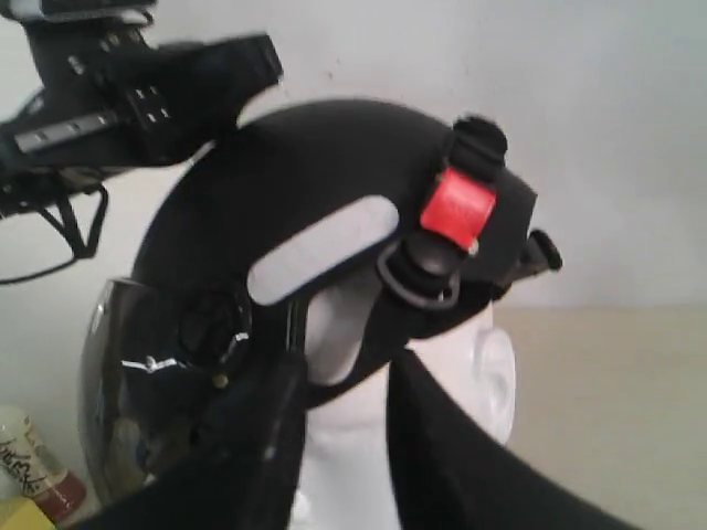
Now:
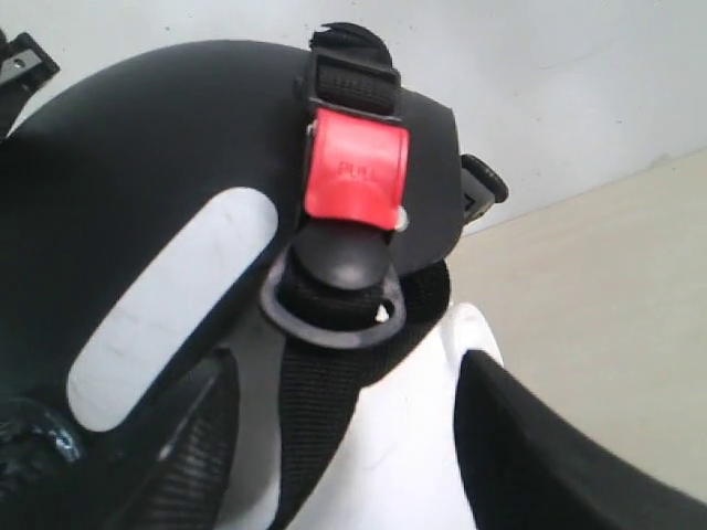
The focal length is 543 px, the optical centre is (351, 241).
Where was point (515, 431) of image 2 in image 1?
on the gripper
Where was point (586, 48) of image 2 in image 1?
[688, 178]
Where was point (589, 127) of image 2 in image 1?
[671, 248]
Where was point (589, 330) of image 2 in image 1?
[606, 425]
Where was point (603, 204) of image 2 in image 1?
[662, 322]
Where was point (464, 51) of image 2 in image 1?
[578, 146]
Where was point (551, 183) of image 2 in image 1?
[620, 287]
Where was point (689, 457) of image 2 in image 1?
out of view
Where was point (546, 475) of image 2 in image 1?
on the gripper
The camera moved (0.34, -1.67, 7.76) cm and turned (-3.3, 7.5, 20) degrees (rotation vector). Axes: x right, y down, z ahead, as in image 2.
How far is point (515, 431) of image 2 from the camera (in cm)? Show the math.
Same point in image 1: it moves with the camera, so can't triangulate
Estimated depth ≈ 8.6 cm
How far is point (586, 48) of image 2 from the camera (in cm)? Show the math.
Same point in image 1: (688, 178)
Lens distortion: small
Corrected for the turn = (688, 178) rotated by (3.3, -7.5, -20) degrees = (558, 57)
Parallax in x = 558 - 586 = -28 px
Pixels from centre = 558 - 351 = 207 px
Depth = (focal length * move right - pixels from centre * move ahead) / parallax = (543 * 0.34 - 207 * 7.76) / (-28) = (184.62 - 1606.32) / (-28) = -1421.7 / (-28) = 50.8 cm
